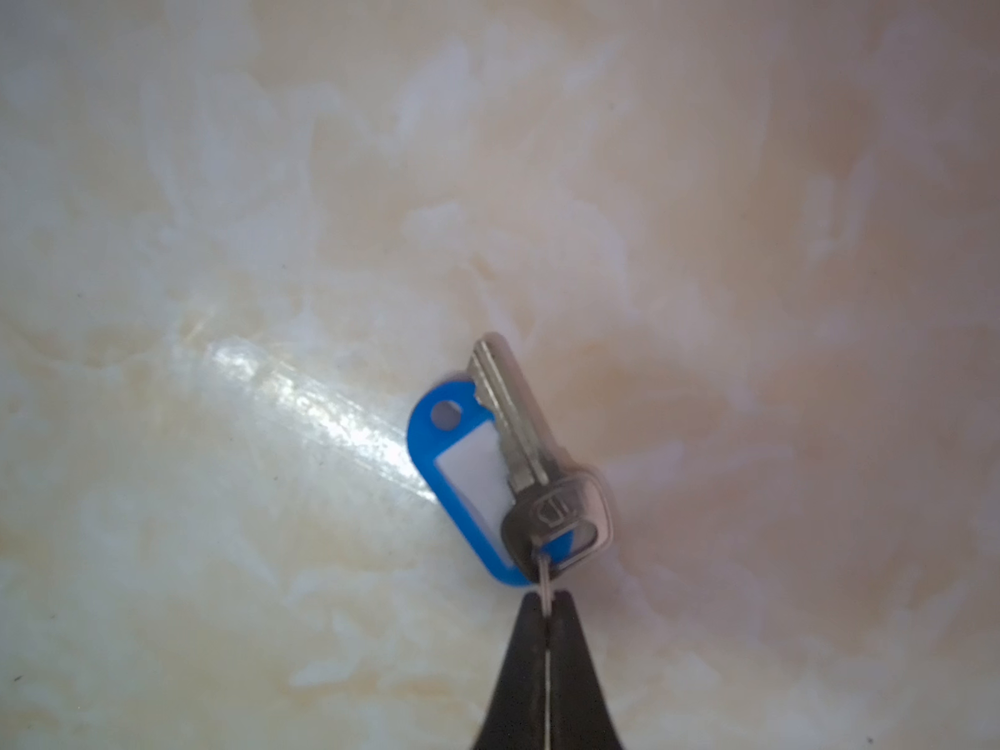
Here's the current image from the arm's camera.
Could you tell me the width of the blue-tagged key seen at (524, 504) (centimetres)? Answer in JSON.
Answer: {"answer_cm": 2.8}
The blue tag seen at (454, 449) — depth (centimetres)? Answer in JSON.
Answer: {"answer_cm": 9.2}
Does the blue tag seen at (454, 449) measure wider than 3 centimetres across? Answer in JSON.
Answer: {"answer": false}
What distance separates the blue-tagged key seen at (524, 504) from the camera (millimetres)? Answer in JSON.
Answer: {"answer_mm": 92}
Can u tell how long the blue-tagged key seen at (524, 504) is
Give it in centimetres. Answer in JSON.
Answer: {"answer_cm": 4.9}
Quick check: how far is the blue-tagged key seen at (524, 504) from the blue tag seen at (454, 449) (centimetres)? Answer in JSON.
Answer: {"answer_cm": 1.9}
